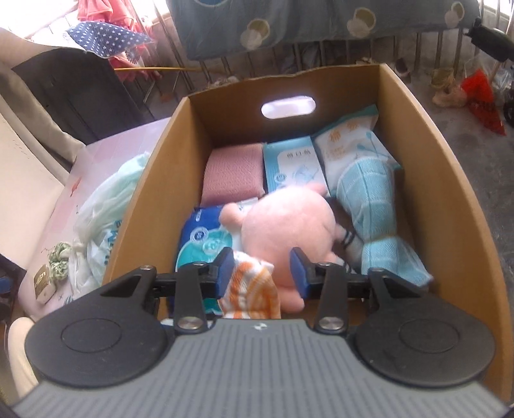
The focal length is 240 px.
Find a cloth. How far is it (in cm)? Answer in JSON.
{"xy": [234, 170], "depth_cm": 31.8}
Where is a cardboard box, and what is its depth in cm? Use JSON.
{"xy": [454, 244], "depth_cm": 14.8}
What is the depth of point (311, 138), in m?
0.338
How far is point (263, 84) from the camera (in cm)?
30.3
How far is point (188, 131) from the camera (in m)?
0.311
